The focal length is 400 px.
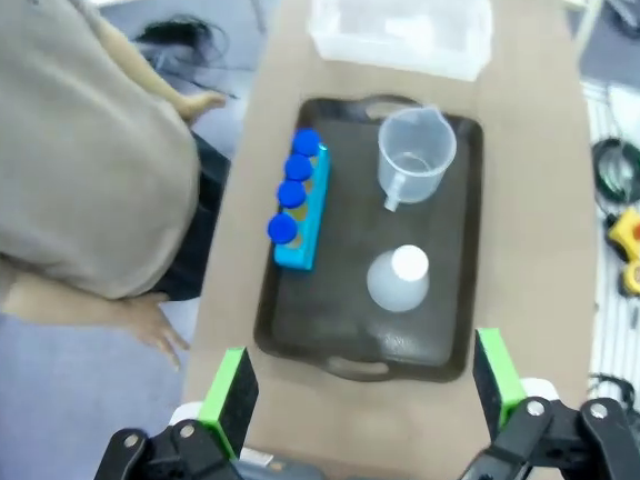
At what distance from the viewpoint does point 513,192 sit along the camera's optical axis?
0.574 m

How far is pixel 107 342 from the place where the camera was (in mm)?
1475

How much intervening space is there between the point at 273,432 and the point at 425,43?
682 mm

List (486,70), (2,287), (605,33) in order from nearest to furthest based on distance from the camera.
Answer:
1. (2,287)
2. (486,70)
3. (605,33)

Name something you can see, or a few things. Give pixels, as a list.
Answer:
- blue rack [302,218]

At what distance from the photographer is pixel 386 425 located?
0.511m

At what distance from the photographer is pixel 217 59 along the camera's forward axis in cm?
175.9

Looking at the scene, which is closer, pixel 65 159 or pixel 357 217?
pixel 65 159

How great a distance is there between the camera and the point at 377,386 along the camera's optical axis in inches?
20.71

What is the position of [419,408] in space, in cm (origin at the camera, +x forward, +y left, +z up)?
(51.3, -13.6, -23.2)

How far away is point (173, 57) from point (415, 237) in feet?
5.750

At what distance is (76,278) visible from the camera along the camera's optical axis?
0.534m

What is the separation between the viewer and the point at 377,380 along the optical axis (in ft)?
1.622

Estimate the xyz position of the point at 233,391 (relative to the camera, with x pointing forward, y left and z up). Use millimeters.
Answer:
(116, 27, -47)

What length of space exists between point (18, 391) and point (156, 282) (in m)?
1.551

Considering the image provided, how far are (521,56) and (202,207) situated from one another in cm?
66.2

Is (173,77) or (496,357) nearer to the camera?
(496,357)

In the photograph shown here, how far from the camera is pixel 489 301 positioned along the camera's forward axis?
1.770 feet
